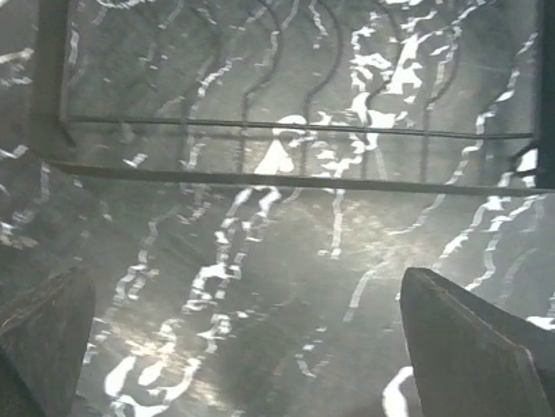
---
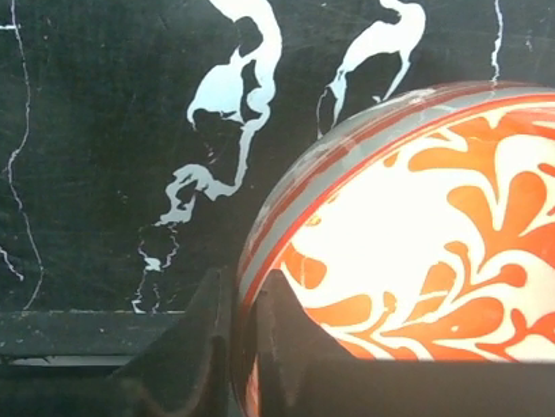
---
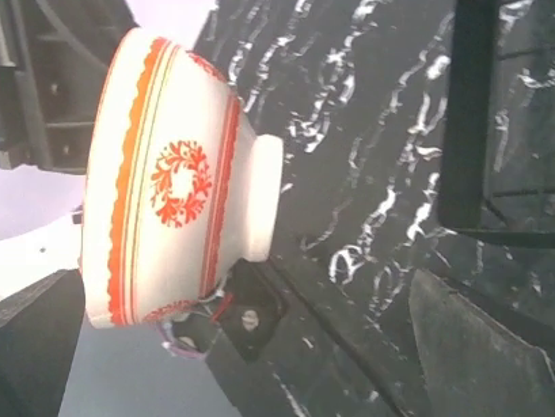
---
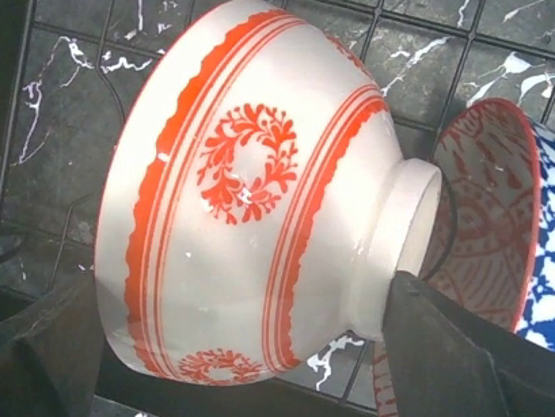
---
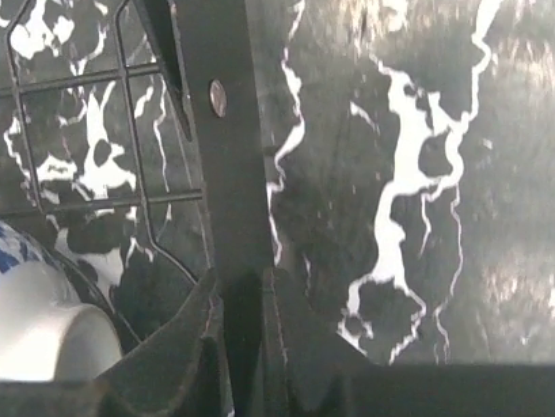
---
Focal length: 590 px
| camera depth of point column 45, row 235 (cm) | 20.7 |
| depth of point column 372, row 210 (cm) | 17.8 |
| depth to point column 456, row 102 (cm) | 16.6 |
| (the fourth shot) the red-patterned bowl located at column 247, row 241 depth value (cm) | 12.7 |
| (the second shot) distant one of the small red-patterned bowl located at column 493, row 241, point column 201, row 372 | small red-patterned bowl located at column 493, row 241 |
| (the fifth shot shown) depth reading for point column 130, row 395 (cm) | 7.2 |
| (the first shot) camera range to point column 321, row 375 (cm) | 35.9 |
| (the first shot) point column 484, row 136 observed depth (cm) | 37.3 |
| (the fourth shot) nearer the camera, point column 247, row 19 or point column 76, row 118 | point column 247, row 19 |
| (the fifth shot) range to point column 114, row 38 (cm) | 18.5 |
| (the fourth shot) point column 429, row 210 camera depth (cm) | 14.8 |
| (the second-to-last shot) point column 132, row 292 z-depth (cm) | 13.0 |
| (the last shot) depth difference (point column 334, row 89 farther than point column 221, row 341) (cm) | 5.6 |
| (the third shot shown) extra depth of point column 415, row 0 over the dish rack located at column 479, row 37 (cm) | 10.6 |
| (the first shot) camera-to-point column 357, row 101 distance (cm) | 36.9 |
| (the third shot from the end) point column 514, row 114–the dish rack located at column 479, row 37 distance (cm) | 6.0 |
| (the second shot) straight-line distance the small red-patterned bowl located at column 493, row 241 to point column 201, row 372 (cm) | 12.3 |
